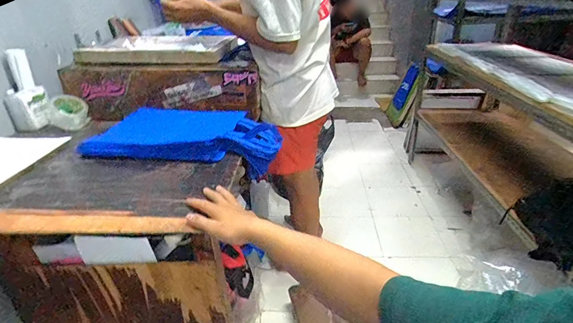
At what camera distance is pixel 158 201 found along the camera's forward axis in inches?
23.63

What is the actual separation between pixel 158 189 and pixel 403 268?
1.30 meters

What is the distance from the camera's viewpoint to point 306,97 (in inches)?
38.71

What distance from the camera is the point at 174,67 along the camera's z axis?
0.97m

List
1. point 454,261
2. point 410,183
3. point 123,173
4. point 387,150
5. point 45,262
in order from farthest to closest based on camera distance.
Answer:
1. point 387,150
2. point 410,183
3. point 454,261
4. point 45,262
5. point 123,173

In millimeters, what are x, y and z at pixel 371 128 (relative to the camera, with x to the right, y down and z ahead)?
(631, -246, 2399)

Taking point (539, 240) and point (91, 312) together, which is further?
point (539, 240)

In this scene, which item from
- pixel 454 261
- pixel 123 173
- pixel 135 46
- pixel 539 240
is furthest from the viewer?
pixel 454 261

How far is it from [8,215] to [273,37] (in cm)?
64.9

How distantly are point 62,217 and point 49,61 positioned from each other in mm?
679

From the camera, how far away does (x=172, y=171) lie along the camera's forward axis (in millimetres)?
693

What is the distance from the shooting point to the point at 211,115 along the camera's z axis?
91.1cm

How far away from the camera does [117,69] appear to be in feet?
3.14

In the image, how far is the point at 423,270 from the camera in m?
1.58

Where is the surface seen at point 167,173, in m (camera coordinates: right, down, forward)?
(-0.250, 0.025, 0.682)

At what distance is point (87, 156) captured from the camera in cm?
77.0

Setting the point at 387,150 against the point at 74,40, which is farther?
the point at 387,150

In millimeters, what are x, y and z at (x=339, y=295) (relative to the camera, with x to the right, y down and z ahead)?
(72, 184, 447)

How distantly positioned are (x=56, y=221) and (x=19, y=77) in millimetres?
627

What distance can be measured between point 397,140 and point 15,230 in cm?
223.0

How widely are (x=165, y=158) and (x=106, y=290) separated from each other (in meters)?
0.44

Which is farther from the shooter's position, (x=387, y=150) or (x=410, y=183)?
(x=387, y=150)

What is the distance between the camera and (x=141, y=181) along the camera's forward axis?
663 mm
